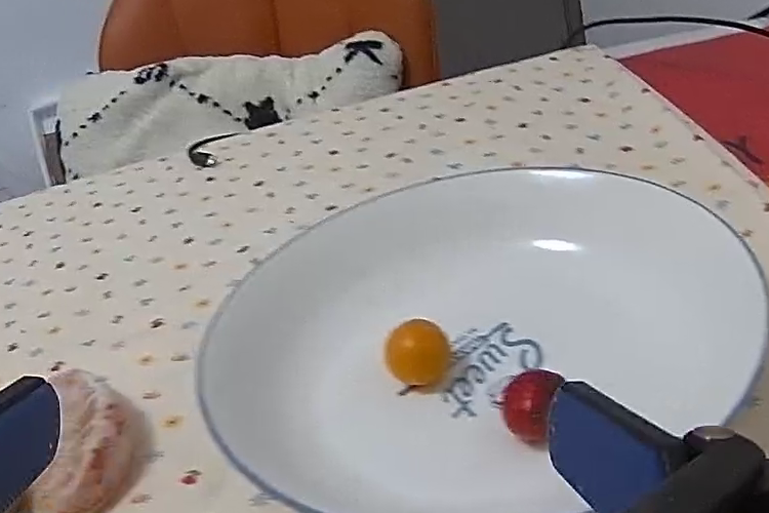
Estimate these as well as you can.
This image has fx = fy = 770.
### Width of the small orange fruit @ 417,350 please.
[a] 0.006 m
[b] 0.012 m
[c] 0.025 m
c

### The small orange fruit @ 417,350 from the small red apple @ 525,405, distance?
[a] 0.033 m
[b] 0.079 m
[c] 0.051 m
c

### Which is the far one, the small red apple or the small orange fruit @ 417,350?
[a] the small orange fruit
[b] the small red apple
a

